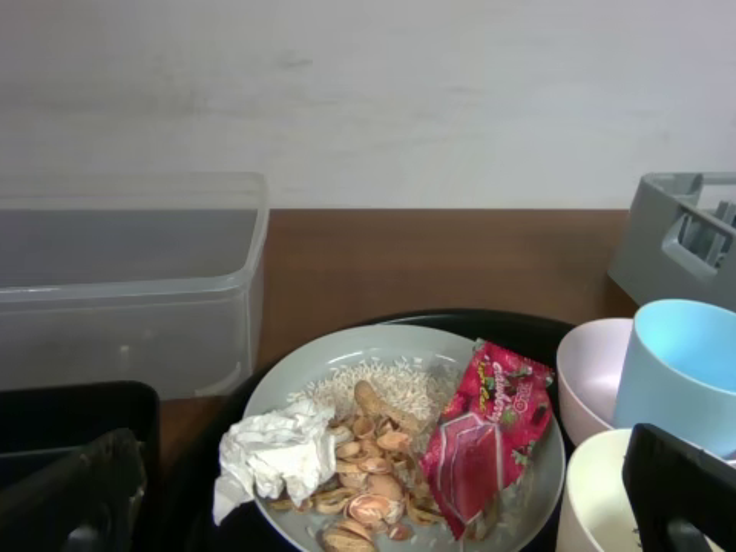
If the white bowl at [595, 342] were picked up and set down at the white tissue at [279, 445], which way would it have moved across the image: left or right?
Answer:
Left.
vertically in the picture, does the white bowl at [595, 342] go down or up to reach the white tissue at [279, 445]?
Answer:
Down.
